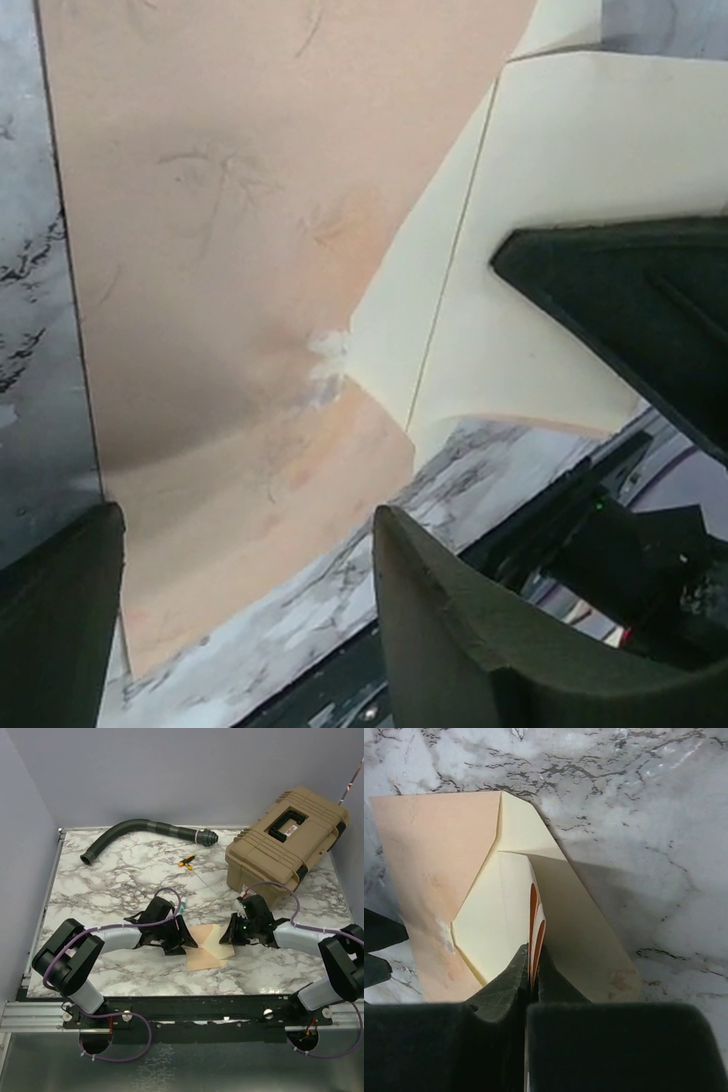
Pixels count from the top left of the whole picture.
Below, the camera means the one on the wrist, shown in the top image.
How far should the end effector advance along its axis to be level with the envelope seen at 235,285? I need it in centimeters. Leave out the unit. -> 2.7
